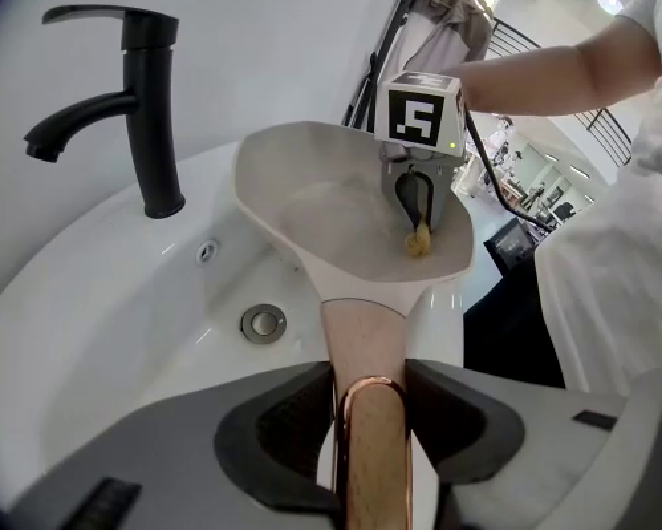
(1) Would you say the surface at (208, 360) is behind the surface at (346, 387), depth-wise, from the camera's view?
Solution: Yes.
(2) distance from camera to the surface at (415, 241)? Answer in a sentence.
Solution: I'd estimate 25.7 centimetres.
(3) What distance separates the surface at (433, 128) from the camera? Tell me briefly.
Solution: Roughly 14.7 centimetres from the viewpoint.
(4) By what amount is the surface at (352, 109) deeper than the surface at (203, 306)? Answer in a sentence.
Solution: It's 26.8 centimetres farther away.
